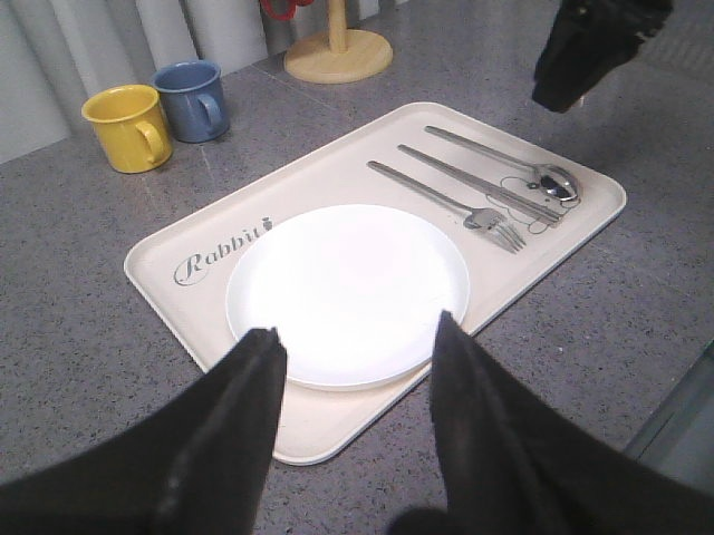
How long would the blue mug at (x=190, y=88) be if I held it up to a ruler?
3.6 inches.

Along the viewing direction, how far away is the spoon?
20.0 inches.

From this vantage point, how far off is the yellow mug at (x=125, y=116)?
23.1 inches.

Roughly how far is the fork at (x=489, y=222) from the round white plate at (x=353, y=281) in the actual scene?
5.4 inches.

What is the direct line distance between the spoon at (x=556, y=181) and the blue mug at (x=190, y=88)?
14.9 inches.

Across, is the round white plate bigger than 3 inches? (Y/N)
Y.

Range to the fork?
18.9 inches.

